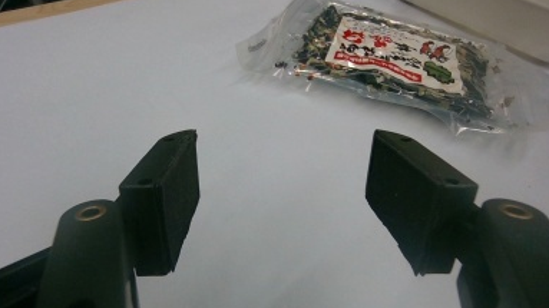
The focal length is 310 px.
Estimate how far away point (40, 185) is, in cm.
18.3
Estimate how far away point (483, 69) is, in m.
0.297
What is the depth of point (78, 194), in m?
0.182
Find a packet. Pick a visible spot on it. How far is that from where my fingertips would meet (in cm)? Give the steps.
Where the fingertips would meet: pixel (278, 154), depth ≈ 10.8 cm
Packet: pixel (344, 45), depth ≈ 29.2 cm
Forward = object depth - fingertip depth = 29.2 - 10.8 = 18.4 cm
Right of the fingertips ≈ 7.0 cm
Down from the fingertips ≈ -11.1 cm
Distance = √(forward² + right² + down²) = √(18.4² + 7.0² + (-11.1)²) = 22.6 cm
